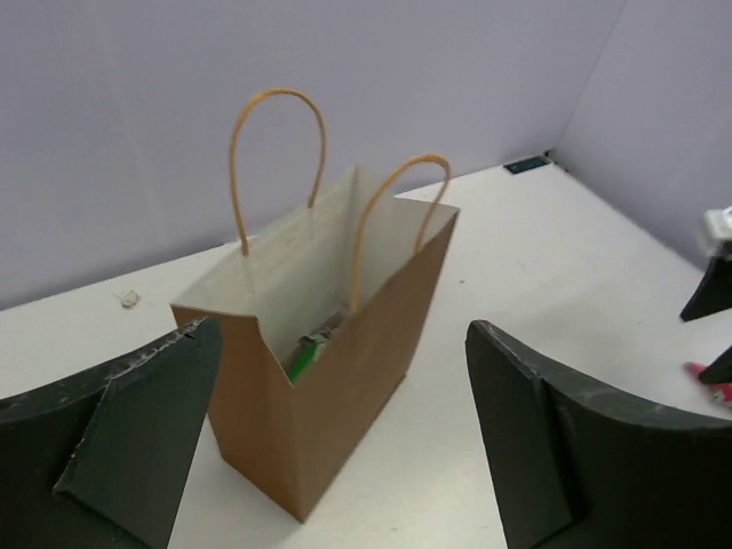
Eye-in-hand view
how far left-right is the bag located at column 357, row 248 relative to the hand
(in cm) Use signs: + is right.

0.4

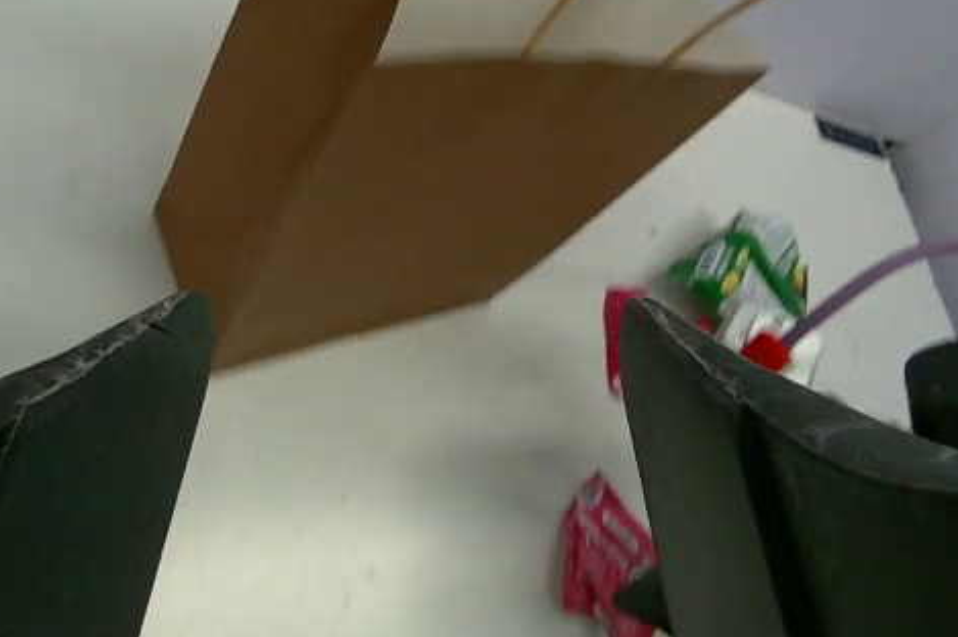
how far left-right is the red packet located at column 607, row 542 relative to the hand
(in cm) Use signs: + is right.

11.1

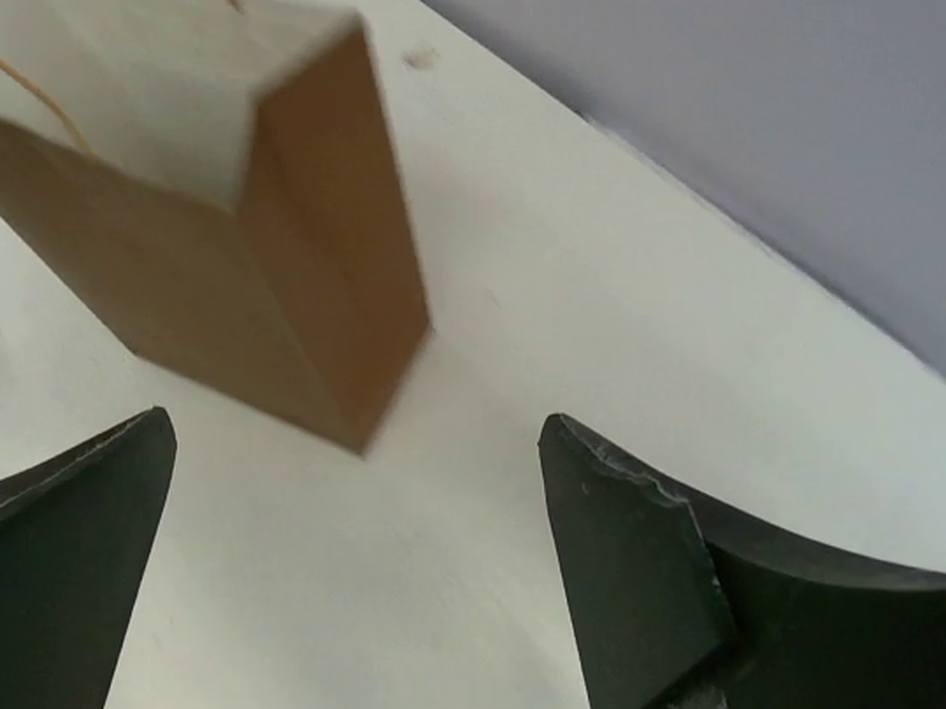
how far left-right is the bag located at column 171, row 132 relative to the hand
(in cm) Use signs: + is right.

-7.3

